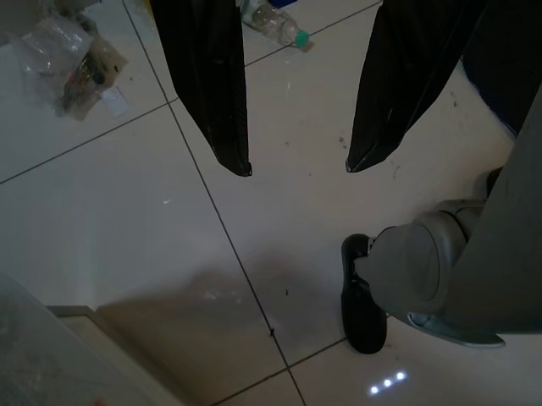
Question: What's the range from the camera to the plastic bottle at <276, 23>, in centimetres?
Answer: 66.7 cm

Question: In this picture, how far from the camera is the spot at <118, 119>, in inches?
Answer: 26.4 in

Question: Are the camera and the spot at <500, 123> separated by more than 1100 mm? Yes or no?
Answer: no

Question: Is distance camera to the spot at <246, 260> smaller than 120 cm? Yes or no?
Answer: yes

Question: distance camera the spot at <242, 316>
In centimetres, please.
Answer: 59.5 cm

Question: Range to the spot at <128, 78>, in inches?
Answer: 27.2 in

